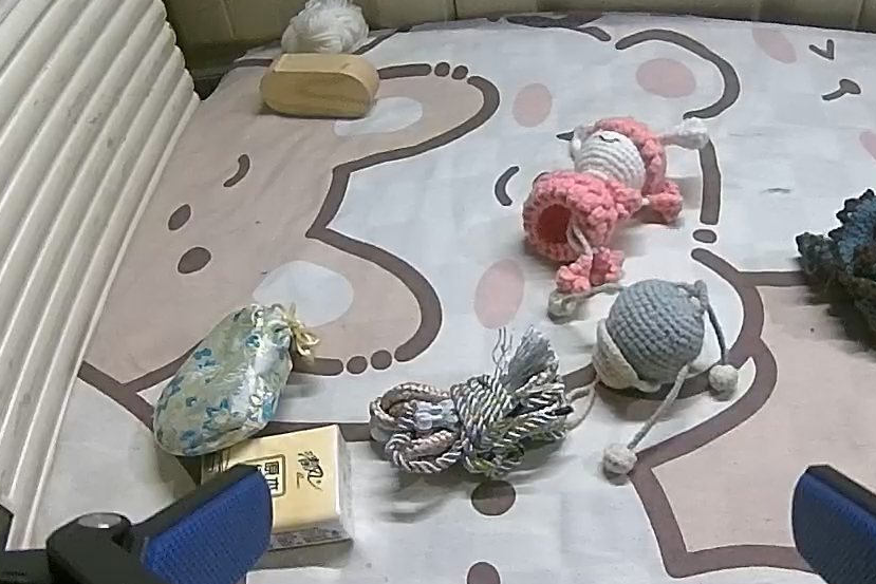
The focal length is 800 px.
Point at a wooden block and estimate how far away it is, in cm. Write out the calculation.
Pixel: (308, 82)
Opposite edges: (318, 117), (320, 52)
Size in pixels = sqrt((320 - 318)^2 + (117 - 52)^2) = 65 px
True size ≈ 4.9 cm
Distance = focal length * true size / size in pixels = 800 * 4.9 / 65 = 60.3 cm
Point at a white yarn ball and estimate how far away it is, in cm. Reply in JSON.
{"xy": [331, 21], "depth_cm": 59.1}
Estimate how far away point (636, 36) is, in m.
0.605
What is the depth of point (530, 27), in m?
0.619
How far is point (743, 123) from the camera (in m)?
0.532
